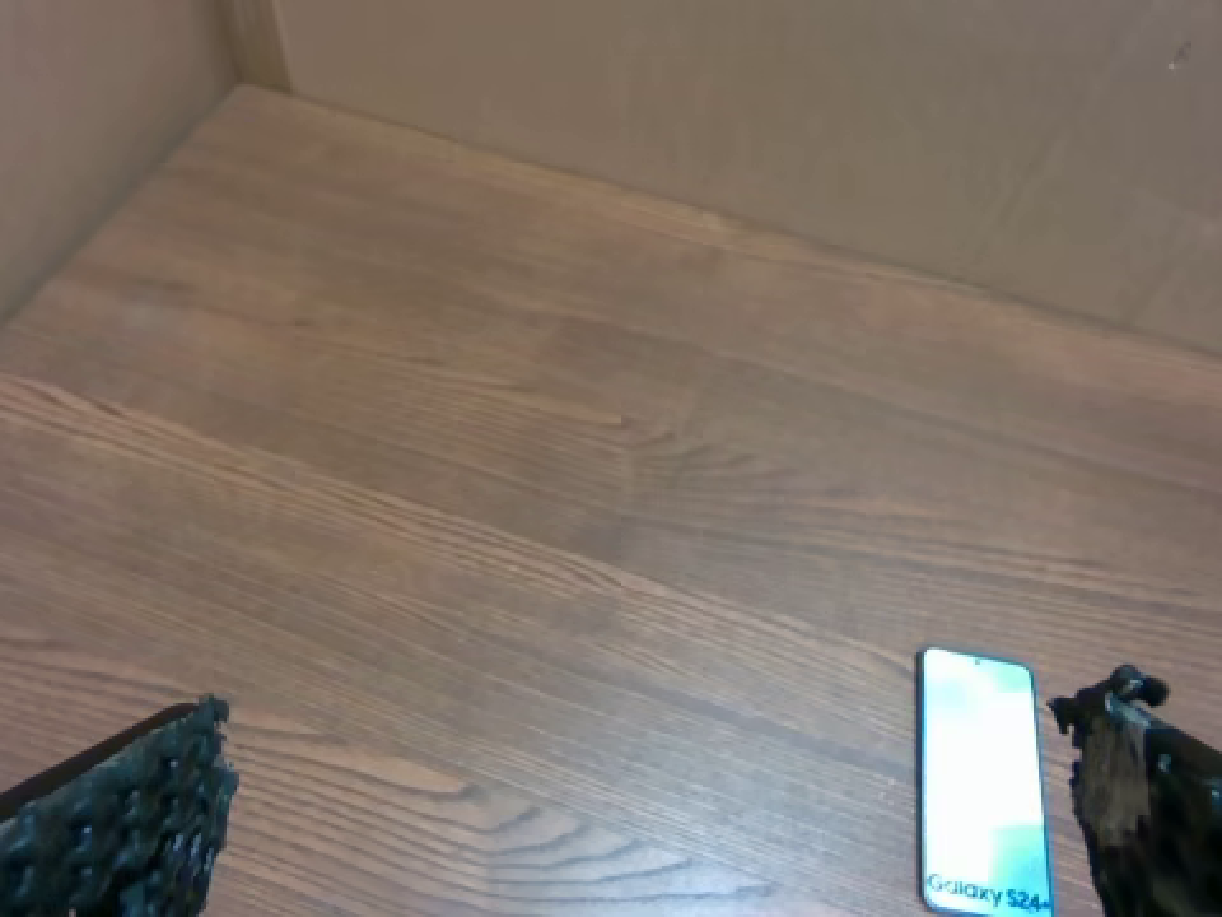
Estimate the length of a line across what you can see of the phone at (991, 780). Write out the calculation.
Physical size ~ 7.9 cm
Edges: (921, 783), (1043, 779)
Size in pixels = sqrt((1043 - 921)**2 + (783 - 779)**2) = 122 px
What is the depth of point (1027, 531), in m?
0.614
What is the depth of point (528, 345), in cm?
66.0
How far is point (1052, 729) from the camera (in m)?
0.536
